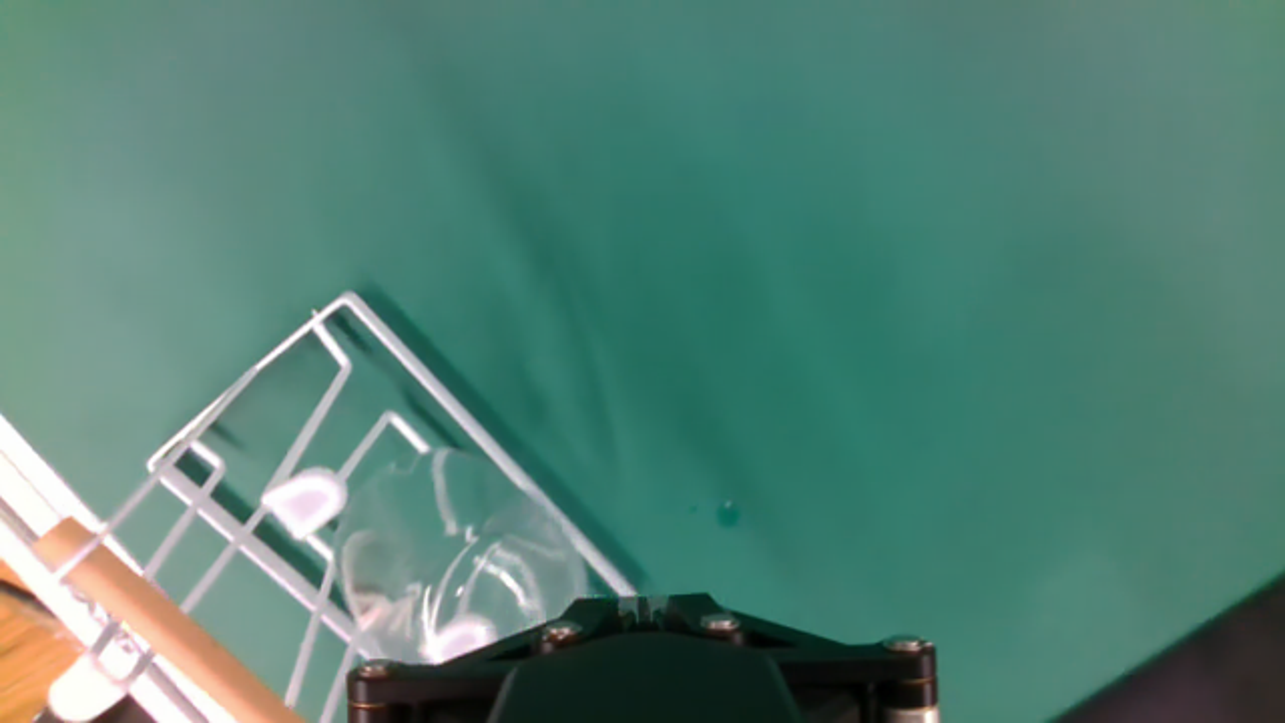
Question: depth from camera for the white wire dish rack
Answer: 46.2 centimetres

